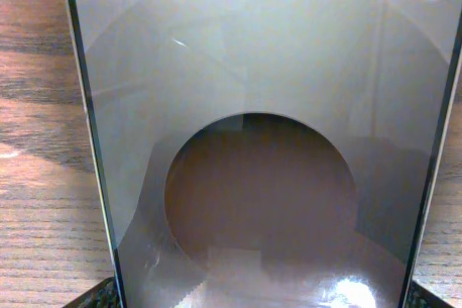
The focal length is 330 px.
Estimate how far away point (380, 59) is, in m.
0.069
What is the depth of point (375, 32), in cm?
6.7
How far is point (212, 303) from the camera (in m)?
0.092
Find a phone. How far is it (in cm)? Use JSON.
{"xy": [268, 104], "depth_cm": 7.3}
